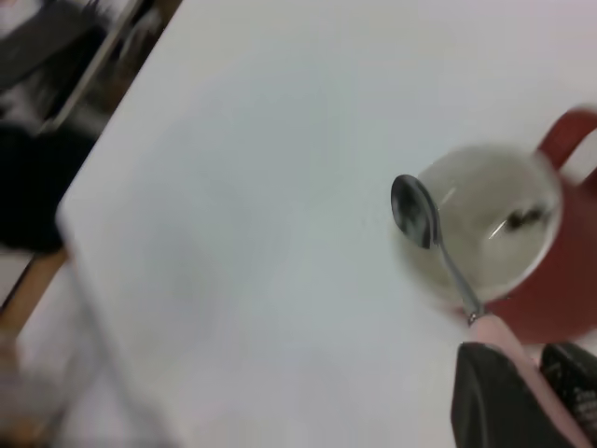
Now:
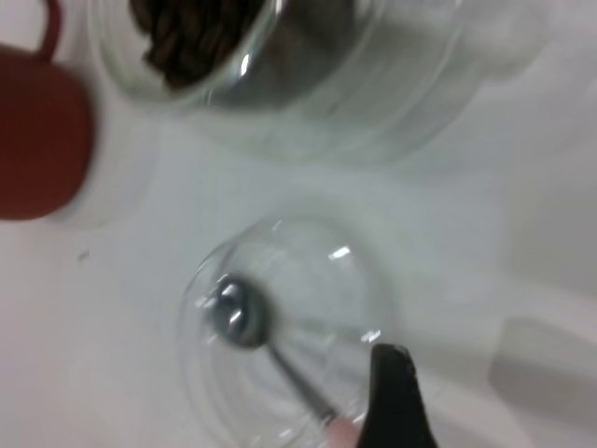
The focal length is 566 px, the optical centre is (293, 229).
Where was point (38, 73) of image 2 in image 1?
out of view
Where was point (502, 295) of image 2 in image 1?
out of view
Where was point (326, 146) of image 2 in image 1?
out of view
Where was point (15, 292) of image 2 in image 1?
[407, 378]
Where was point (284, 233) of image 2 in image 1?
out of view
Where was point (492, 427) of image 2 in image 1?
out of view
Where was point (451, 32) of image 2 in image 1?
out of view
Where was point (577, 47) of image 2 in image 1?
out of view
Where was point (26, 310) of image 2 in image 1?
[421, 407]
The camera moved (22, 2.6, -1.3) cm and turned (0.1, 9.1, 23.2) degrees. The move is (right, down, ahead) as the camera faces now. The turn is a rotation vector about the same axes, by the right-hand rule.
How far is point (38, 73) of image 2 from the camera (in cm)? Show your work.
Same point in image 1: out of view, so can't triangulate
Depth by eye ≈ 29.4 cm
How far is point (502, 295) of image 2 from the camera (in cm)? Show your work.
Same point in image 1: out of view, so can't triangulate
Depth by eye ≈ 16.7 cm
